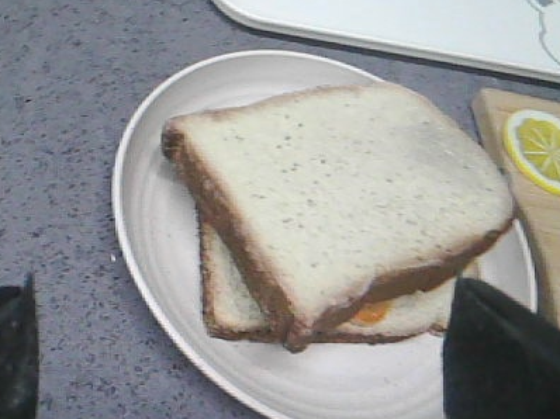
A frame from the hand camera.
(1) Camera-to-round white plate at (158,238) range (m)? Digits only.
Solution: 0.297
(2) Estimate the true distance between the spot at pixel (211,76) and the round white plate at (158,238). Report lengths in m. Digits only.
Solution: 0.090
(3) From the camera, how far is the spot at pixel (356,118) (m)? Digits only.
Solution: 0.322
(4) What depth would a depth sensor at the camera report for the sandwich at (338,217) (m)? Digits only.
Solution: 0.279
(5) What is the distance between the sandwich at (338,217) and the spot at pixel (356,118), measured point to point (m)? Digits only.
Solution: 0.064
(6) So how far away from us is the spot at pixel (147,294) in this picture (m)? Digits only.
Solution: 0.257
